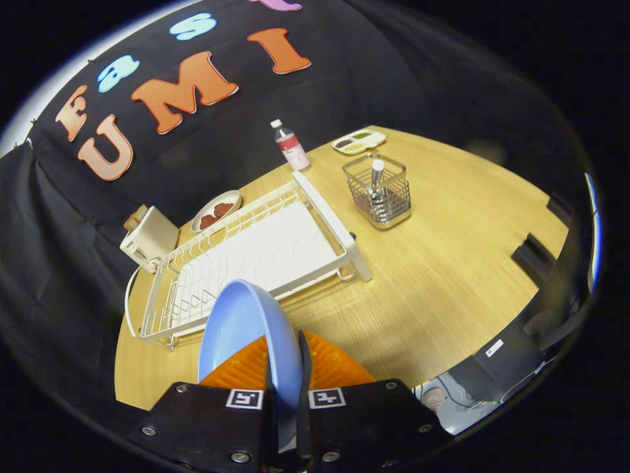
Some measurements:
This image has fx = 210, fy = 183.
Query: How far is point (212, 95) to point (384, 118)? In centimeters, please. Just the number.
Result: 65.3
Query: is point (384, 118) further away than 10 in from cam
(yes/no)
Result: Yes
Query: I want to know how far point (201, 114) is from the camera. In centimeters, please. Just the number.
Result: 55.4
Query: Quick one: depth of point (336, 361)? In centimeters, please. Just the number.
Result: 9.5
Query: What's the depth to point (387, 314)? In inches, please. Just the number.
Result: 8.7
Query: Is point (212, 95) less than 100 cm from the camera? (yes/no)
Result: Yes
